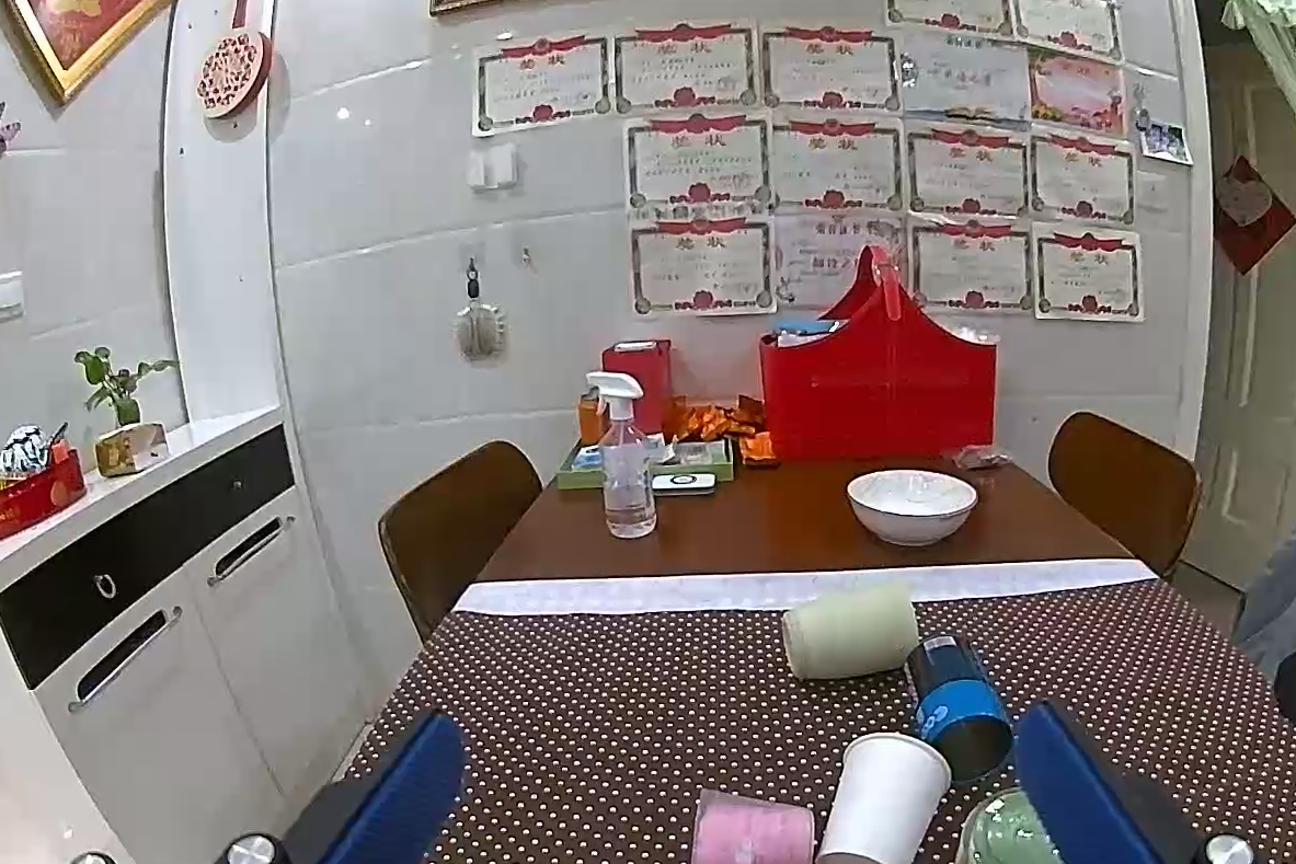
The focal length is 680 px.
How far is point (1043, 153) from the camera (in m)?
1.145
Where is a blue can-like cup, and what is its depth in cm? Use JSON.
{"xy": [956, 707], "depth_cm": 44.1}
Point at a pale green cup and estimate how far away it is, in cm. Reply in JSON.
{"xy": [849, 631], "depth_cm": 55.5}
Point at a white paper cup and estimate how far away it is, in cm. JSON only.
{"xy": [885, 828], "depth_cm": 35.9}
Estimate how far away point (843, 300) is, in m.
1.267
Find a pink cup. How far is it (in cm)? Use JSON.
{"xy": [750, 847], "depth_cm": 35.3}
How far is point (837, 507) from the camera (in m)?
0.972
